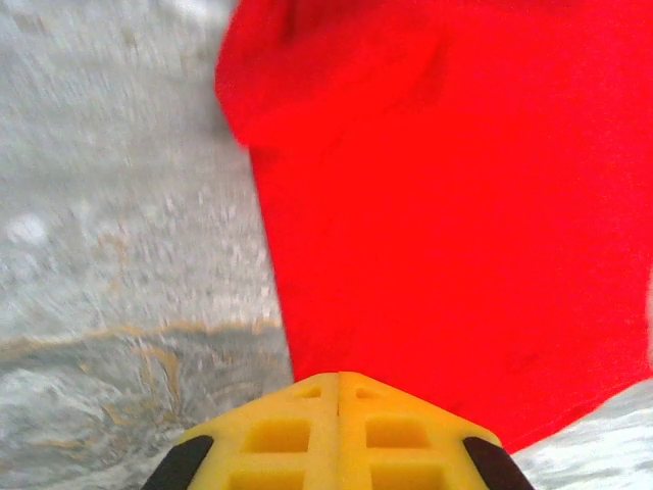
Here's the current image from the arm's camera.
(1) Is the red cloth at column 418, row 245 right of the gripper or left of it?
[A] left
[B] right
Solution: [B]
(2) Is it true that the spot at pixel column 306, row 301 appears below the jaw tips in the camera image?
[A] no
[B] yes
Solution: [A]
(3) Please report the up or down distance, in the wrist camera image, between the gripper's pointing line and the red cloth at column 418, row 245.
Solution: Up by 0.3 centimeters
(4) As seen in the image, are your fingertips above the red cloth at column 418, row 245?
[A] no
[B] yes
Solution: [A]
